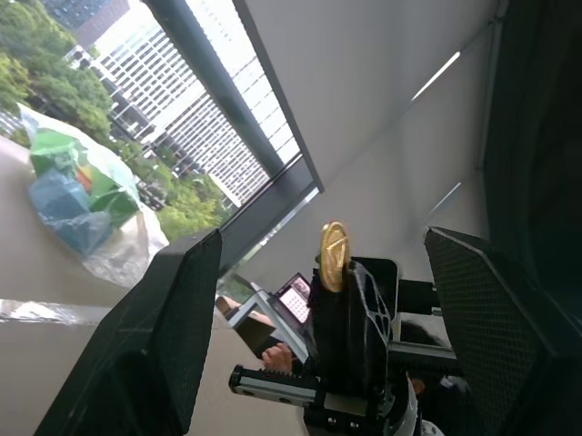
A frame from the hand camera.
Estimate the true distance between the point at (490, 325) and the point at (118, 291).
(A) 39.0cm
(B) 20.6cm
A
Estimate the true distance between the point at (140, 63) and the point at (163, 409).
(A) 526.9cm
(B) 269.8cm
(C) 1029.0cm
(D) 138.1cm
D
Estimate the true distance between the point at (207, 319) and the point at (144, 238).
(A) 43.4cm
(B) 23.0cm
A
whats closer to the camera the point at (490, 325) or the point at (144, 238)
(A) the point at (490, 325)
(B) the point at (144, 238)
A
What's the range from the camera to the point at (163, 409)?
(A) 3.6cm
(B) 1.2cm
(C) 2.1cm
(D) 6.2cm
D
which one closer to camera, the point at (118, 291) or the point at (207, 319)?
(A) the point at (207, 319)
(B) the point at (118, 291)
A
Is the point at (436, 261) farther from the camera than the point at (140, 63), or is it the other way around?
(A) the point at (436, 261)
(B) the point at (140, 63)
B
